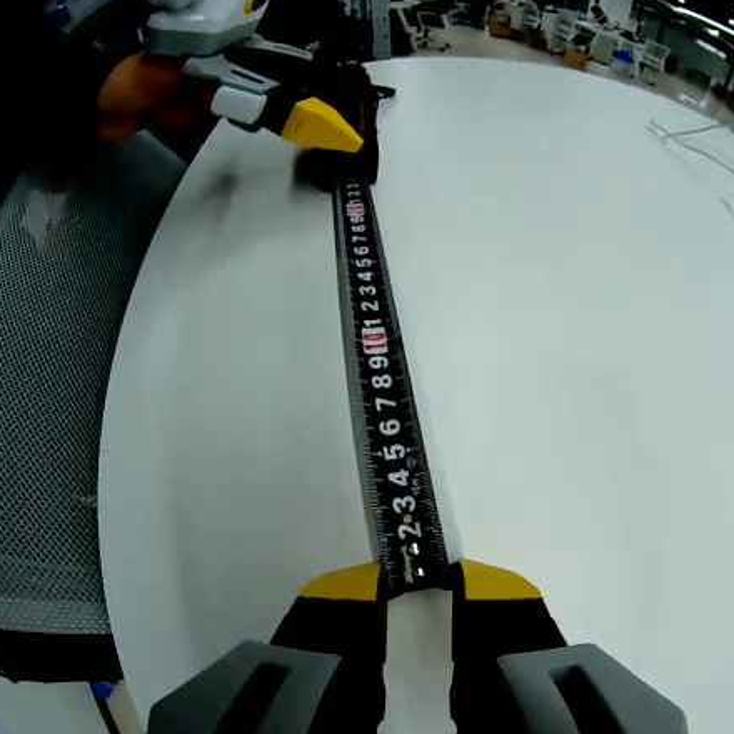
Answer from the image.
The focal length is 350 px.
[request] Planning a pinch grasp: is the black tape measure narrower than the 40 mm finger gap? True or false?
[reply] true
